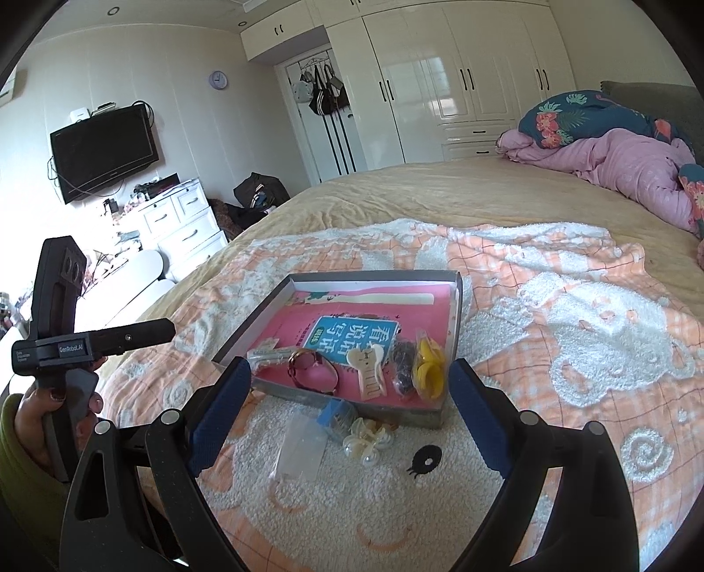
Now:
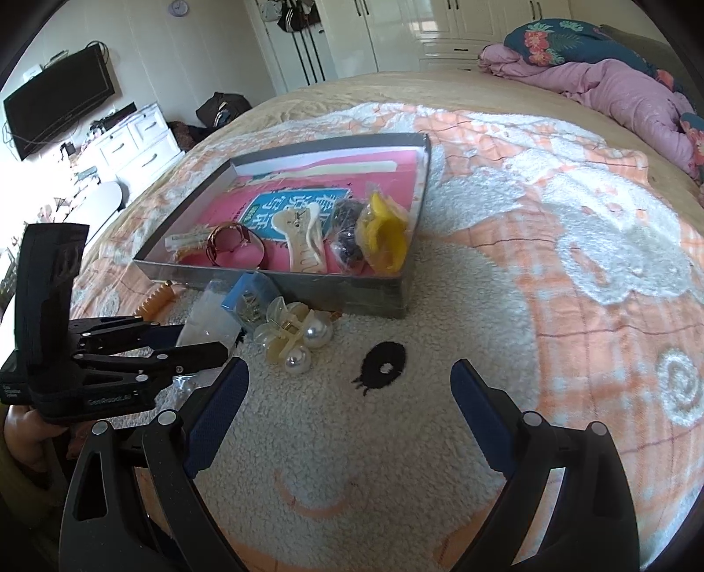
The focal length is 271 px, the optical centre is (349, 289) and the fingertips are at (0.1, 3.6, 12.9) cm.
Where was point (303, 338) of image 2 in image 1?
[375, 444]
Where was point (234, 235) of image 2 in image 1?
[309, 358]
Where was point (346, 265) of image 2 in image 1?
[403, 395]
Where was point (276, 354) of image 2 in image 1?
[358, 455]
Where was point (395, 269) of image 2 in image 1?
[435, 398]
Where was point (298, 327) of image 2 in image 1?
[373, 438]
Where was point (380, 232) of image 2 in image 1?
[428, 373]
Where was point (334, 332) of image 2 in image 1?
[394, 439]
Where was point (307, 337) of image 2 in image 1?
[378, 443]
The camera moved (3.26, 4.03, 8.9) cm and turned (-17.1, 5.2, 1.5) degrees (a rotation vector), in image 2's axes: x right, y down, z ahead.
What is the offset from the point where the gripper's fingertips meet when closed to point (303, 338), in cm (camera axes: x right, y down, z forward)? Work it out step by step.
Same point in image 1: (375, 444)
Lens distortion: too large to triangulate
Depth by eye ≈ 15.4 cm
Right of the camera = (x - centre x) · depth / focal length = (303 - 349) · 15.4 / 271 = -2.6 cm
Down from the camera = (y - centre y) · depth / focal length = (338 - 289) · 15.4 / 271 = 2.8 cm
From the fingertips = (right, down, depth) - fingertips = (-2.6, 2.8, 15.4) - (0.1, 3.6, 12.9) = (-2.7, -0.8, 2.5) cm
Would closing now pinch that exact spot? no
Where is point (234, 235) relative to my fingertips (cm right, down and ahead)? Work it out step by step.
Same point in image 1: (309, 358)
Lens distortion: too large to triangulate
Depth by eye ≈ 24.1 cm
Right of the camera ≈ -11.2 cm
Down from the camera ≈ -5.2 cm
From the fingertips = (right, down, depth) - fingertips = (-11.2, -5.2, 24.1) - (0.1, 3.6, 12.9) = (-11.3, -8.8, 11.2) cm
Would closing now pinch that exact spot? no
